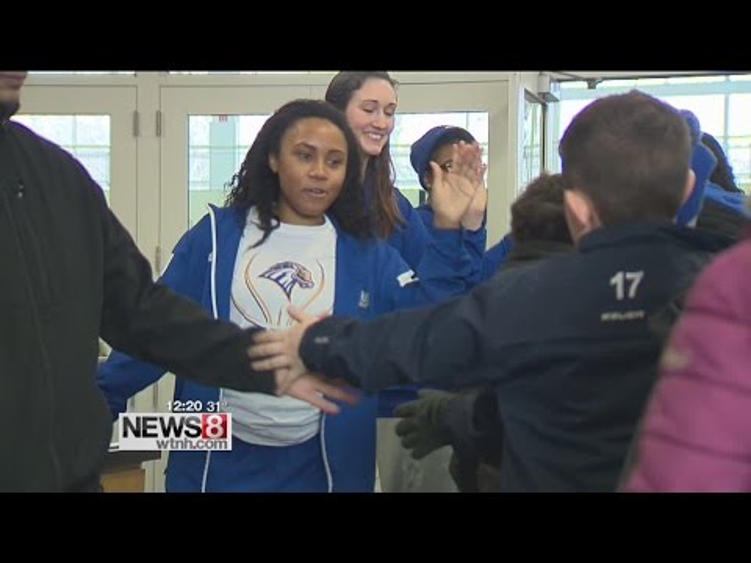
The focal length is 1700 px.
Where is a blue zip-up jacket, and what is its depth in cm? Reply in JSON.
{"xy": [352, 299], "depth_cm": 373.9}
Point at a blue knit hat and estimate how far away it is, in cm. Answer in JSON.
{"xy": [698, 169], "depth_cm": 354.6}
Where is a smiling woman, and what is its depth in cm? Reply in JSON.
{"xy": [269, 276], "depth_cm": 377.4}
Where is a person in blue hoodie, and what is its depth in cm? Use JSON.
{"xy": [398, 233], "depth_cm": 376.8}
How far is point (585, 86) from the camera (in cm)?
368.4
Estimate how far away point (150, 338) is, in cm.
374.5
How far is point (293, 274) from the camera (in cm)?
377.7
